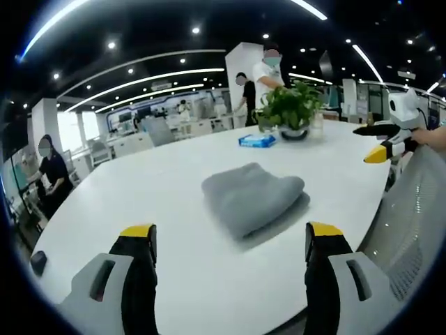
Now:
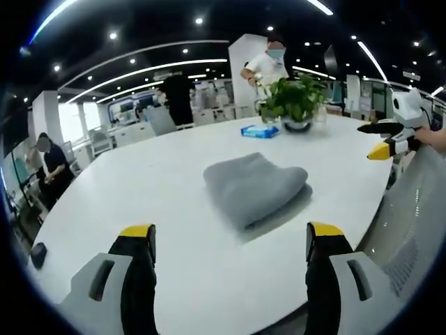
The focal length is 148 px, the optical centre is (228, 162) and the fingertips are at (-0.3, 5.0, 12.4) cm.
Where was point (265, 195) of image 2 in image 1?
[262, 205]
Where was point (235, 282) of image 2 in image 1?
[235, 289]
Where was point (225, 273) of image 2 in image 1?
[224, 281]
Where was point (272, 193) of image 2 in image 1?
[269, 203]
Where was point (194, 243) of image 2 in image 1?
[193, 252]
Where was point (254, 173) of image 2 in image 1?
[251, 183]
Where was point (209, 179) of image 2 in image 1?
[207, 190]
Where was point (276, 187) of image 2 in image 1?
[273, 197]
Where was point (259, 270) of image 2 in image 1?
[258, 278]
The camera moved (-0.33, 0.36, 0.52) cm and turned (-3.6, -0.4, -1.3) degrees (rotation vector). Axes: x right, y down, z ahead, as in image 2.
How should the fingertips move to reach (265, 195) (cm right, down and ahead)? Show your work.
Same point in image 1: (262, 205)
Lens distortion: small
Without the rotation = (262, 205) rotated by (3.6, 0.4, 1.3) degrees = (262, 196)
Shift in x = 262 - 265 = -3 px, too small to triangulate
Estimated depth: about 24.1 cm
Right of the camera: about 6.1 cm
Down from the camera: about 5.6 cm
From the fingertips = (right, down, depth) - fingertips = (6.1, 5.6, 24.1) - (-0.3, 5.0, 12.4) = (6.4, 0.6, 11.7) cm
Between the fingers? no
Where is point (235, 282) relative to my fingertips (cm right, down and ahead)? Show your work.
Same point in image 1: (235, 289)
Lens distortion: too large to triangulate
Estimated depth: about 13.6 cm
Right of the camera: about 0.9 cm
Down from the camera: about 14.6 cm
From the fingertips = (right, down, depth) - fingertips = (0.9, 14.6, 13.6) - (-0.3, 5.0, 12.4) = (1.2, 9.6, 1.2) cm
Between the fingers? no
